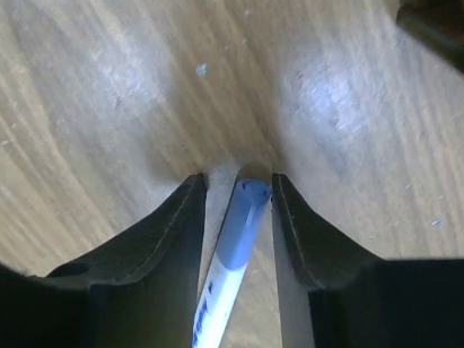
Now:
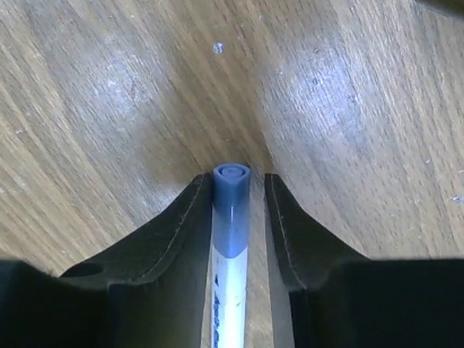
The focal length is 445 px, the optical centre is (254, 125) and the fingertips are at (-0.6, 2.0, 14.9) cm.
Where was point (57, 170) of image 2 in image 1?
[41, 180]
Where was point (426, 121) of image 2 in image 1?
[407, 147]
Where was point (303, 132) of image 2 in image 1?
[283, 154]
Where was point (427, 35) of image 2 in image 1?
[410, 64]
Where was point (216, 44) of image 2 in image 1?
[200, 66]
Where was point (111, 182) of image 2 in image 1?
[94, 194]
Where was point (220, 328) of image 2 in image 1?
[202, 335]
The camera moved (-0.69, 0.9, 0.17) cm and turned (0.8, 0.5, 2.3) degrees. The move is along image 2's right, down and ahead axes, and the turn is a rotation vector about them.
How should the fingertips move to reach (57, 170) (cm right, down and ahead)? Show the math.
Match in image 1: (41, 180)
Lens distortion: small
With the camera's turn undone = (41, 180) rotated by (-0.8, -0.5, -2.3) degrees = (38, 195)
Disparity in y = 195 − 170 = 25 px
Pixels from centre = 195 − 125 = 70 px
Depth = (focal length × move down − pixels from centre × move ahead) ÷ disparity = (445 × 0.9 − 70 × 0.17) ÷ 25 = (400.5 − 11.9) ÷ 25 = 388.6 ÷ 25 = 15.5 cm
Right of the camera = (x − centre x) × depth ÷ focal length = (57 − 254) × 15.5 ÷ 445 = -6.9 cm
Down from the camera = (y − centre y) × depth ÷ focal length = (170 − 125) × 15.5 ÷ 445 = 1.6 cm
Offset = (right, down, depth) − fingertips = (-6.9, 1.6, 15.5) − (-0.6, 2.0, 14.9) = (-6.3, -0.4, 0.6) cm
If I closed now, would that point be between the fingertips? no
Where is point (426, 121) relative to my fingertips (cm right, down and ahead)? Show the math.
Match in image 1: (407, 147)
Lens distortion: small
With the camera's turn undone = (407, 147) rotated by (-0.8, -0.5, -2.3) degrees = (404, 147)
Disparity in y = 147 − 121 = 26 px
Pixels from centre = 147 − 125 = 22 px
Depth = (focal length × move down − pixels from centre × move ahead) ÷ disparity = (445 × 0.9 − 22 × 0.17) ÷ 26 = (400.5 − 3.74) ÷ 26 = 396.76 ÷ 26 = 15.3 cm
Right of the camera = (x − centre x) × depth ÷ focal length = (426 − 254) × 15.3 ÷ 445 = 5.9 cm
Down from the camera = (y − centre y) × depth ÷ focal length = (121 − 125) × 15.3 ÷ 445 = -0.1 cm
Offset = (right, down, depth) − fingertips = (5.9, -0.1, 15.3) − (-0.6, 2.0, 14.9) = (6.5, -2.1, 0.4) cm
If I closed now, would that point be between the fingertips? no
